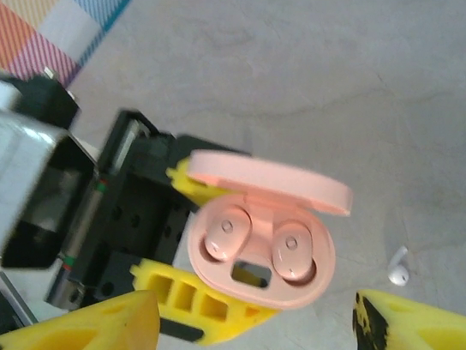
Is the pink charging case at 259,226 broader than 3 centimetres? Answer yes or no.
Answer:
yes
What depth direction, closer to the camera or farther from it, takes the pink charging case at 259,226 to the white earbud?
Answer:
farther
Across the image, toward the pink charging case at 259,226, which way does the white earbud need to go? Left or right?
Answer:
left
